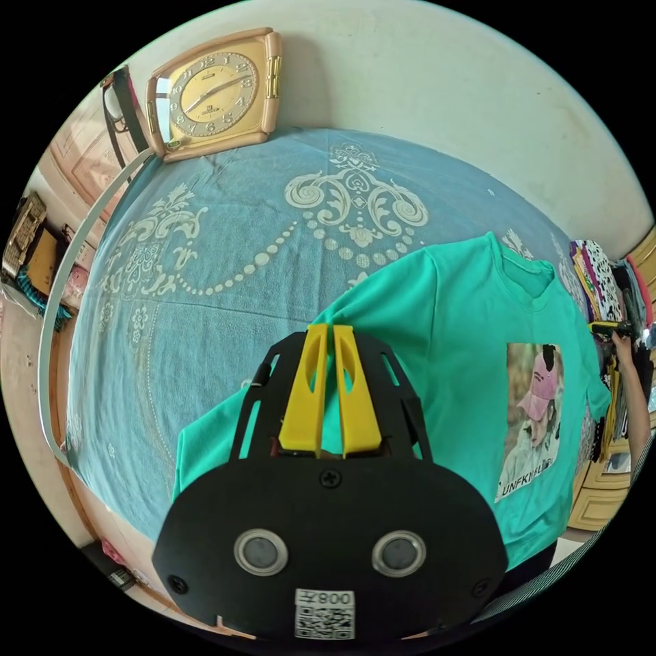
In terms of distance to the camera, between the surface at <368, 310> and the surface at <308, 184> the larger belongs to the surface at <308, 184>.
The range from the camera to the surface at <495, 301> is 0.36 m.
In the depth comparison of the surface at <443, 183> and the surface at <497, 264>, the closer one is the surface at <497, 264>.
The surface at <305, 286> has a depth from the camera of 0.34 m.
